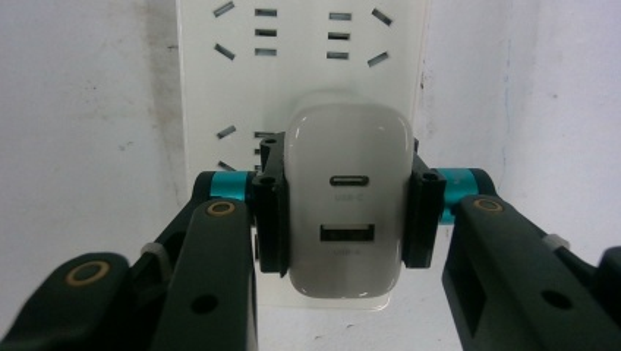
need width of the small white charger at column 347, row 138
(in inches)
1.2 inches

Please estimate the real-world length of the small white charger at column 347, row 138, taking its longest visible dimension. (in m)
0.054 meters

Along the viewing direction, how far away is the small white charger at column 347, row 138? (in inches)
3.1 inches

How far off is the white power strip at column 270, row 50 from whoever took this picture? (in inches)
4.4 inches

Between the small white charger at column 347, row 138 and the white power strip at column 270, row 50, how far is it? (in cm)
5.3 centimeters

